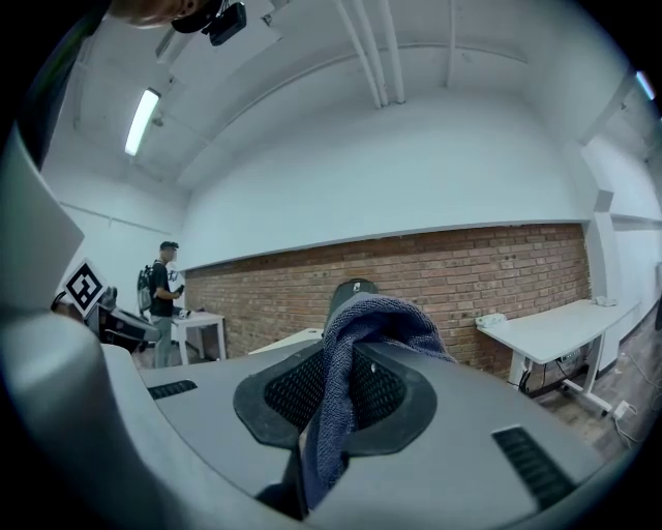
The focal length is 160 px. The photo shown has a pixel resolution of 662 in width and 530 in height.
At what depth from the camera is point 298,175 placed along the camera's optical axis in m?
1.319

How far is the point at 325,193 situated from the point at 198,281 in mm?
2546

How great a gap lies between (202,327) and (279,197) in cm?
225.9

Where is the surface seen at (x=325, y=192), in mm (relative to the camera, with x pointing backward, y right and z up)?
(-1187, -110, 577)

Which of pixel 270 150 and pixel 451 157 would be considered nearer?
pixel 451 157

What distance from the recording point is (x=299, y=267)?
53.03 inches

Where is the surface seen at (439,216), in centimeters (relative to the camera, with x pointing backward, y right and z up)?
(-87.4, 63.4, 29.8)

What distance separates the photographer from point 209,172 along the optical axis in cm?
206.2

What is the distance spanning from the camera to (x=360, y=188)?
1.083 metres

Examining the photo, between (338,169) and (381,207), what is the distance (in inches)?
20.22

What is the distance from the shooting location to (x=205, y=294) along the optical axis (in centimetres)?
192.8

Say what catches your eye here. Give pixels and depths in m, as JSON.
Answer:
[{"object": "cloth", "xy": [341, 394], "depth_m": 0.087}]

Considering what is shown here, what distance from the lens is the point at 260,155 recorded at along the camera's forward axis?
1620mm

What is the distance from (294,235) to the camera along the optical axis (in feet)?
4.063

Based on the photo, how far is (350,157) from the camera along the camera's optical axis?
1.150 metres

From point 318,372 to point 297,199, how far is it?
4.580 ft

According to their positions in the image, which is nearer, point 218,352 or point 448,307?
point 448,307
